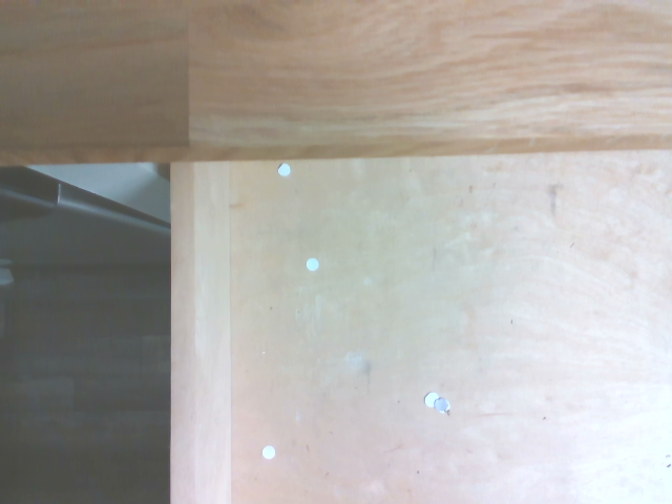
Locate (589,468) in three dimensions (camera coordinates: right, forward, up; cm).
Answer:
(15.3, 39.1, -13.5)

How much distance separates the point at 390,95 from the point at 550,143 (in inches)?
2.18

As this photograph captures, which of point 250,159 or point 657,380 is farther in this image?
point 657,380

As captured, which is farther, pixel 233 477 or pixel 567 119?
pixel 233 477

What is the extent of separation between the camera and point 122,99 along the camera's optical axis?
0.216m

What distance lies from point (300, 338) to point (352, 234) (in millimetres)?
73

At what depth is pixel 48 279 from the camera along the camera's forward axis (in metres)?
1.254

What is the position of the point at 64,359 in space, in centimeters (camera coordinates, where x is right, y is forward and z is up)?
(-53.5, 125.9, -22.1)

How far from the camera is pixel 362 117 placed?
0.212 meters

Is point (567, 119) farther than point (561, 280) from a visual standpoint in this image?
No

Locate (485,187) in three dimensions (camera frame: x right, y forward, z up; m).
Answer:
(0.093, 0.399, 0.037)

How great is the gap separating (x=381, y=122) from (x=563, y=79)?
0.061 m

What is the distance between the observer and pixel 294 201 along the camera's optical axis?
403mm

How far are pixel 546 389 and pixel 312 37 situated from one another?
27.6cm

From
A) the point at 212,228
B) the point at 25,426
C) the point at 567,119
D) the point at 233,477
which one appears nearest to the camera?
the point at 567,119

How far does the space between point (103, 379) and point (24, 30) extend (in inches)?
45.04

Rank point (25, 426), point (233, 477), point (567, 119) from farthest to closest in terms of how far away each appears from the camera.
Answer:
point (25, 426), point (233, 477), point (567, 119)

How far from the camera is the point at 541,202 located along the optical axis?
39.7 cm

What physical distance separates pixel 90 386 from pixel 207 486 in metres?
1.016

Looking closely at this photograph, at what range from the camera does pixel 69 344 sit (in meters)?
1.260

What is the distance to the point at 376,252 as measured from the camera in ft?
1.314

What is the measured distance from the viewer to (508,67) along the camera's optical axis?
0.211 m

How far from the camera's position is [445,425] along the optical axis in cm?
39.6
